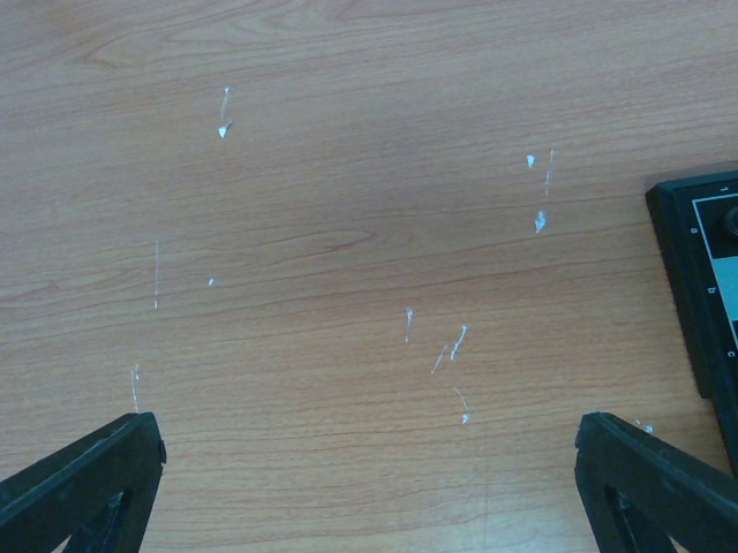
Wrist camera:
> What distance separates the spot at (83, 462) from the camera (millimetres)? Roughly is fine.
71mm
> Next, the distance between the spot at (107, 436) and the spot at (664, 122). (Unit: millimetres) Roughly is fine.
310mm
> quick q: the spot at (247, 279) under 100mm from the cam? Yes or no?
No
> Quick one: depth of the spot at (165, 112) (millimetres)? Roughly is fine.
328mm
> Which has the larger depth value, the spot at (325, 419) or the spot at (107, 436)?
The spot at (325, 419)
> From where this photo was taken, how far away is the spot at (127, 411) (millimetres)? Roughly is fine.
280mm
> Is the spot at (664, 122) nearer than 100mm to the camera or not? Yes or no?
No
> Kindly provide the distance between the spot at (83, 462) and the spot at (127, 411). (Unit: millimetres) Roughly is fine.
240mm
